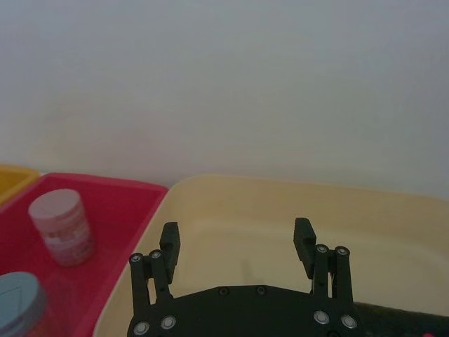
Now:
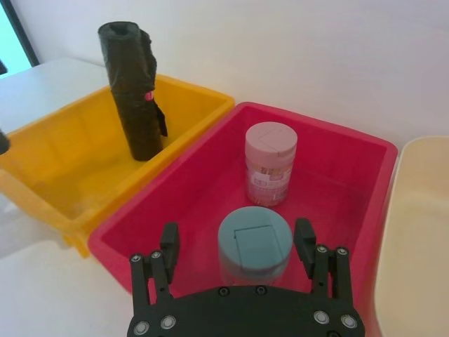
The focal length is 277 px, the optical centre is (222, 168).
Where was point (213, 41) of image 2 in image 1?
[23, 120]
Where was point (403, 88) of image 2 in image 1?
[177, 141]
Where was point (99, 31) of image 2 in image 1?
out of view
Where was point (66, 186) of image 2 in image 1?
out of view
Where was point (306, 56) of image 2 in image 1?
[103, 126]
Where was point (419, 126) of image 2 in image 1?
[201, 167]
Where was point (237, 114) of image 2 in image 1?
[36, 186]
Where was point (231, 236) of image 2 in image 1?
out of view
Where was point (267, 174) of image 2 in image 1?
[56, 237]
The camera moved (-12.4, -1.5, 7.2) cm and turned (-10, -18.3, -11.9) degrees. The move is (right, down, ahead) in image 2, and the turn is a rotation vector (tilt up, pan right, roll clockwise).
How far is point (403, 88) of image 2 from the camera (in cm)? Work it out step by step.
Match in image 1: (177, 141)
Lens distortion: small
Corrected for the turn = (177, 141) rotated by (10, 18.3, 11.9) degrees = (278, 91)
Shift in x = 278 − 403 = -125 px
Pixels from centre = 278 − 222 = 56 px
Depth = (focal length × move right − pixels from centre × move ahead) ÷ shift = (277 × (-12.4) − 56 × 7.2) ÷ (-125) = (-3434.8 − 403.2) ÷ (-125) = -3838 ÷ (-125) = 30.7 cm
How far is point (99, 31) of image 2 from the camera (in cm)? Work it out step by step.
Match in image 1: out of view, so can't triangulate
Depth ≈ 26.1 cm
